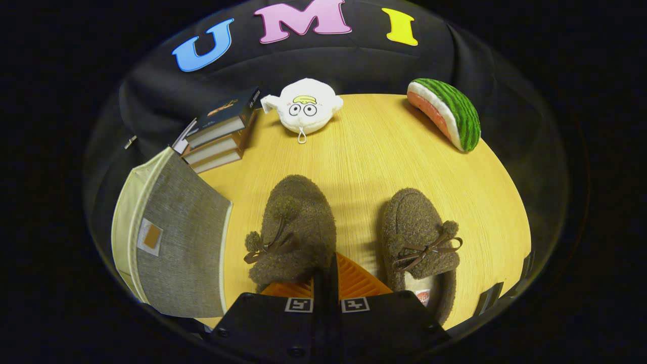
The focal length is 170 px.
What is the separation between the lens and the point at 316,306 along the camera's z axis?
62mm

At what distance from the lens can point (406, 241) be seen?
5.97 inches

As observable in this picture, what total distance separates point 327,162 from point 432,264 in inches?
10.42

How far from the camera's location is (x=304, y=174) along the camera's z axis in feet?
1.006

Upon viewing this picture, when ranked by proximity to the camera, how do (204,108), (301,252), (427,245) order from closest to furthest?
(301,252), (427,245), (204,108)

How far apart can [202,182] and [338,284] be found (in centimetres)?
24.2

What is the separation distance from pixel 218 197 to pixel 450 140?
509 mm

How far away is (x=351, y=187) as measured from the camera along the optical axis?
275mm

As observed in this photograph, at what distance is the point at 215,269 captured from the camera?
18.6 cm

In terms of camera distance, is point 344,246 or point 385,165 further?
point 385,165

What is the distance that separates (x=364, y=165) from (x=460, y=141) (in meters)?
0.244

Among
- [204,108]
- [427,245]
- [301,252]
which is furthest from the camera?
[204,108]

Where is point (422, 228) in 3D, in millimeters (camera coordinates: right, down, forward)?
(102, 50, 155)

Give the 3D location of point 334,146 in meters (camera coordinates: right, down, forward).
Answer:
(0.013, -0.103, 0.344)

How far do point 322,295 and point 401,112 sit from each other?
20.28 inches

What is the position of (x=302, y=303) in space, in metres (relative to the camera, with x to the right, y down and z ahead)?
(-0.013, 0.064, 0.062)

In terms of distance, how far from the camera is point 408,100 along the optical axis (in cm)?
46.7

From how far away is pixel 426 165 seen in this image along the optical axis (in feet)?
0.928

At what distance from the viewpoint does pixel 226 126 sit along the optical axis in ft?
0.920

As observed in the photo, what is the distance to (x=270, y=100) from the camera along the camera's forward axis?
33.4cm

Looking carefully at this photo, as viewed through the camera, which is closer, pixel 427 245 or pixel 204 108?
pixel 427 245

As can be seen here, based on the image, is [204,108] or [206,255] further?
[204,108]

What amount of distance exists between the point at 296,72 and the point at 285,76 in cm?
5.0
